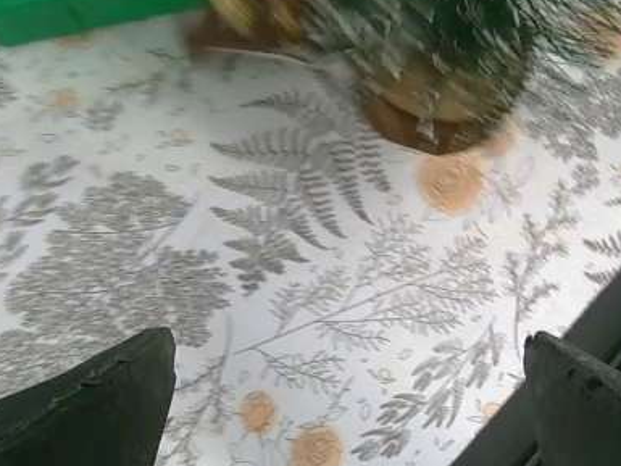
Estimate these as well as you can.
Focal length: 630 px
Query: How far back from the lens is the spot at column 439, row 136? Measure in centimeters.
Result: The depth is 28.0 centimeters.
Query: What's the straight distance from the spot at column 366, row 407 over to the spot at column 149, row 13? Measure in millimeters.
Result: Approximately 255 millimeters.
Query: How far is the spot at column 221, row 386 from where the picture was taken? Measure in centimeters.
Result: I'd estimate 34.4 centimeters.
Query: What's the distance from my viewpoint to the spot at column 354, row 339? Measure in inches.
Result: The depth is 13.9 inches.
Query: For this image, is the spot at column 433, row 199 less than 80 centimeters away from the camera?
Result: yes
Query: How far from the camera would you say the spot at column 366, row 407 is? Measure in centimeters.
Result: That's 34.7 centimeters.
